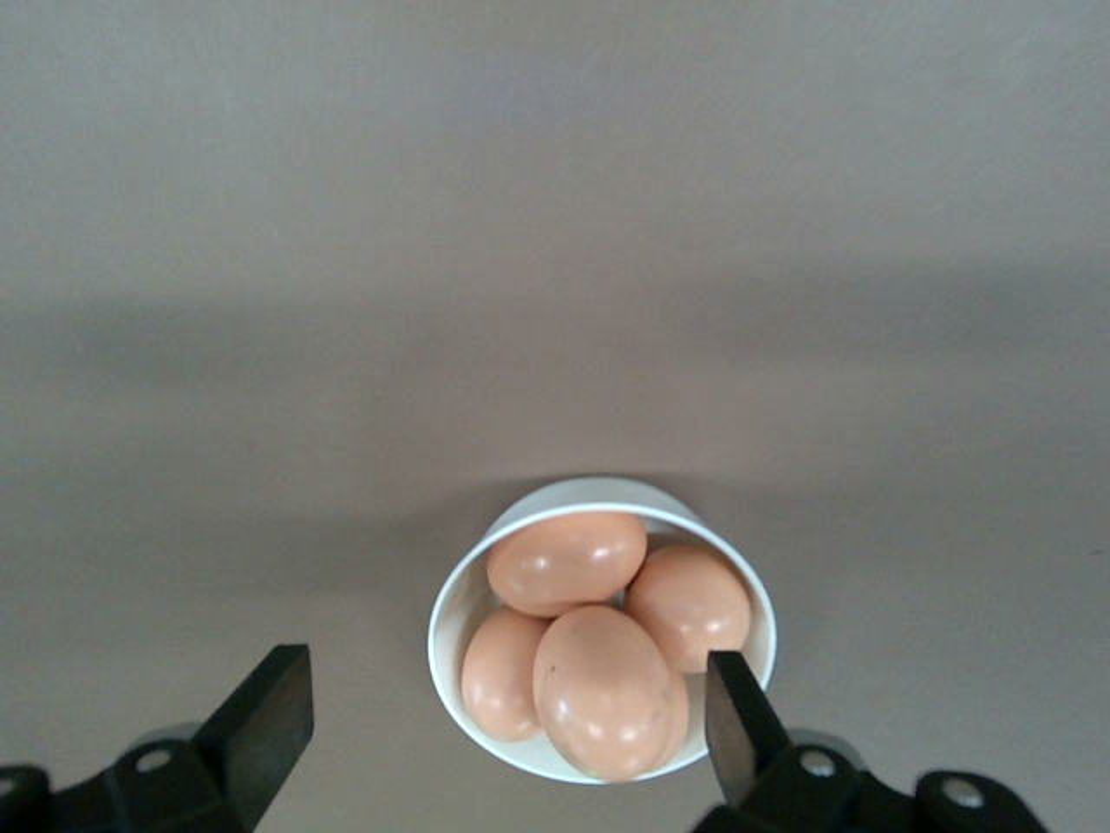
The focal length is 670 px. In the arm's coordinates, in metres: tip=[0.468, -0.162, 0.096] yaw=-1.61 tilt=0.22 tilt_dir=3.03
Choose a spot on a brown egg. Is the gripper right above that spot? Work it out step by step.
Brown egg: at (564, 563)
Where the gripper would land: (527, 535)
Error right in the picture ≈ 0.012 m
Error up in the picture ≈ -0.008 m
Picture right, in the arm's axes = (cos(yaw), sin(yaw)) = (cos(-1.61), sin(-1.61)) = (-0.039, -0.999)
Picture up, in the arm's axes = (-sin(yaw), cos(yaw)) = (0.999, -0.039)
Move = error right × picture right + error up × picture up = 0.012 × (-0.039, -0.999) + (-0.008) × (0.999, -0.039) = (-0.008, -0.012) m
New position = tip + move = (0.468, -0.162) + (-0.008, -0.012) = (0.460, -0.174) m
Length of the move = √((-0.008)² + (-0.012)²) = 0.014 m
Lined up (within 0.02 m)? 0.014 < 0.02, so yes
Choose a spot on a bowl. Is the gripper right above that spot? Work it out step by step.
Bowl: at (463, 603)
Where the gripper would land: (527, 535)
Error right in the picture ≈ -0.025 m
Error up in the picture ≈ -0.033 m
Picture right, in the arm's axes = (cos(yaw), sin(yaw)) = (cos(-1.61), sin(-1.61)) = (-0.039, -0.999)
Picture up, in the arm's axes = (-sin(yaw), cos(yaw)) = (0.999, -0.039)
Move = error right × picture right + error up × picture up = -0.025 × (-0.039, -0.999) + (-0.033) × (0.999, -0.039) = (-0.032, 0.026) m
New position = tip + move = (0.468, -0.162) + (-0.032, 0.026) = (0.436, -0.136) m
Length of the move = √((-0.032)² + 0.026²) = 0.041 m
Lined up (within 0.02 m)? 0.041 ≥ 0.02, so no
